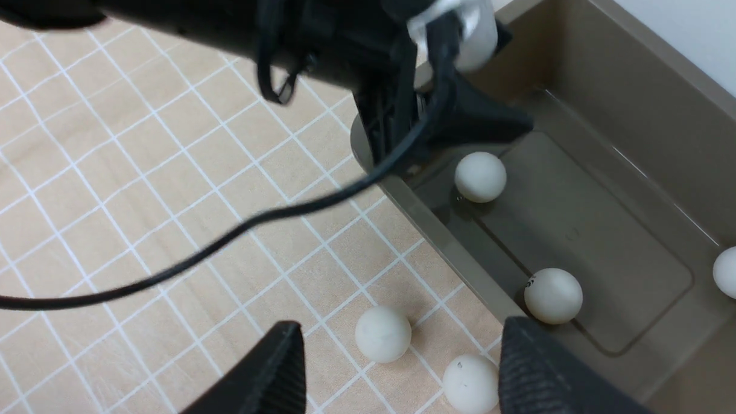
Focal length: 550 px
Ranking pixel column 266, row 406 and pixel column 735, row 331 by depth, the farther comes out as pixel column 735, row 331.
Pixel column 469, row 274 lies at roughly 33cm from the camera.
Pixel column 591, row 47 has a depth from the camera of 42cm.
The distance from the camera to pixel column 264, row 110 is 49cm.
